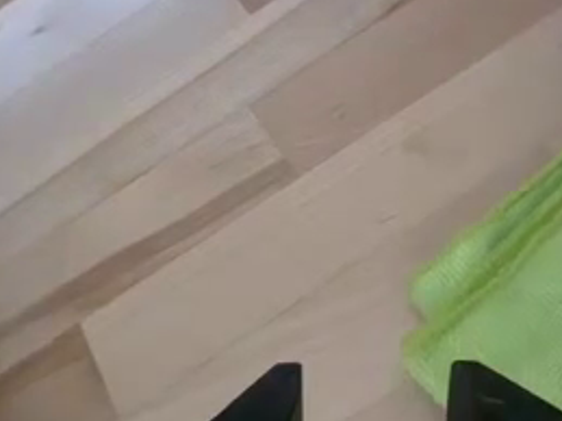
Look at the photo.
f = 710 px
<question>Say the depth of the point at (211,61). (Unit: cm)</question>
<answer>33.2 cm</answer>
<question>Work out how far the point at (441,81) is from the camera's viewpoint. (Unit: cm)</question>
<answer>28.6 cm</answer>
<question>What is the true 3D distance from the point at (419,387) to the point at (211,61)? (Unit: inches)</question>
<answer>7.1 in</answer>
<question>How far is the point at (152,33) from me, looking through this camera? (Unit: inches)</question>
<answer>13.9 in</answer>
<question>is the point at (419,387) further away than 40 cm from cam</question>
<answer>Nope</answer>
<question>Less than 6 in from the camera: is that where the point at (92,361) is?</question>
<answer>Nope</answer>
